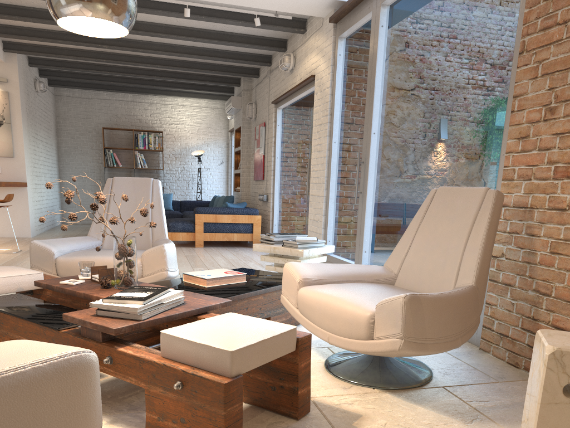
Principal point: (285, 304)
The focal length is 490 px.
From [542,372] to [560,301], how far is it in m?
1.21

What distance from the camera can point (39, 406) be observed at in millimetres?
1121

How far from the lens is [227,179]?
12.2 metres

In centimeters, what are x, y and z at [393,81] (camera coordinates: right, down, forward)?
(94, -193, 421)

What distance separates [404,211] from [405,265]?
55.4 inches

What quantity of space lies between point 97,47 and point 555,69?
679 centimetres

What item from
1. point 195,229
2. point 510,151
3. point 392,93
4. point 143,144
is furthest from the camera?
point 143,144

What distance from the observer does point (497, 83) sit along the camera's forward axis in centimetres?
298

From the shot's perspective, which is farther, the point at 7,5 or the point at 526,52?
the point at 7,5

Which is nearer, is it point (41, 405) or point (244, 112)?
point (41, 405)

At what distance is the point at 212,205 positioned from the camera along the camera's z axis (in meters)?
10.8

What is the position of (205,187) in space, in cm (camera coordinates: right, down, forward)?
(-200, -292, 1213)

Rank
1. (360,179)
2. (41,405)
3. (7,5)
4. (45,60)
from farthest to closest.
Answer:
(45,60)
(7,5)
(360,179)
(41,405)

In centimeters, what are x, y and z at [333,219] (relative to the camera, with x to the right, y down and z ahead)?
(56, -99, 567)

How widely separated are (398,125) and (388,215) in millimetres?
764

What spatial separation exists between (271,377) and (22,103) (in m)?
8.11

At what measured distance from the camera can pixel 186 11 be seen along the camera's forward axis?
207 inches

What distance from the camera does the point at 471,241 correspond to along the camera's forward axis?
252cm

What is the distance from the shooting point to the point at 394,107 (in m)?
4.21

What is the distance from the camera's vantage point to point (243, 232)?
793 centimetres

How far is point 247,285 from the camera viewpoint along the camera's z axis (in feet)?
10.1

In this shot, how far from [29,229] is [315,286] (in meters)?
7.33
